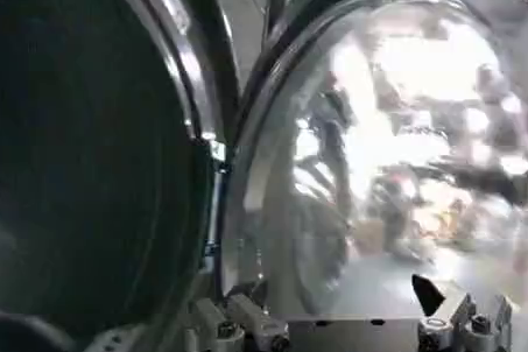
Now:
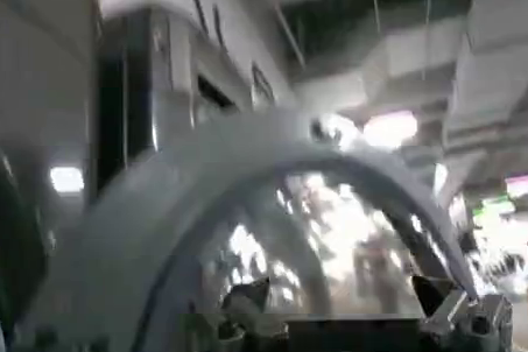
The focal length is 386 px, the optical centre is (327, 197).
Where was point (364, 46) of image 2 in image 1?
out of view
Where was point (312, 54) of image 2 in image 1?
out of view
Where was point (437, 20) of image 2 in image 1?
out of view
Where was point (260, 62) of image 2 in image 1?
out of view
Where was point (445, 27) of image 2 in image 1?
out of view
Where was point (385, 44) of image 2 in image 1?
out of view
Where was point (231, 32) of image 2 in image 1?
out of view
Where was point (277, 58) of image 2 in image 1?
out of view
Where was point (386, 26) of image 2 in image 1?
out of view
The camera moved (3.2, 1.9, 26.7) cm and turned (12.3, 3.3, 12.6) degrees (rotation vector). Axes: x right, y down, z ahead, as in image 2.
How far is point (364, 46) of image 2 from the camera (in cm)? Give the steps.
Match in image 1: out of view, so can't triangulate
Depth by eye ≈ 531.9 cm
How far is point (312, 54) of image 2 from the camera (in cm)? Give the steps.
Match in image 1: out of view, so can't triangulate
Depth by eye ≈ 545.9 cm
